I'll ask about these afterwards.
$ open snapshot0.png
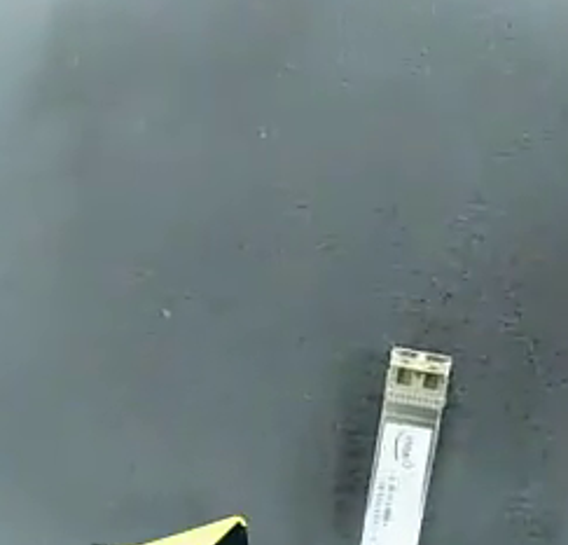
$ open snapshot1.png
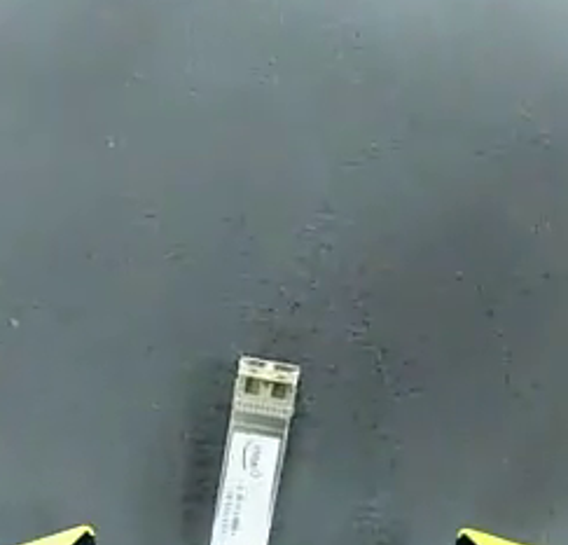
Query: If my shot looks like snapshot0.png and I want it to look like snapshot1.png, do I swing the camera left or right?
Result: right
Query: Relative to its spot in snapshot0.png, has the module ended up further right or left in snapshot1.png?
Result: left
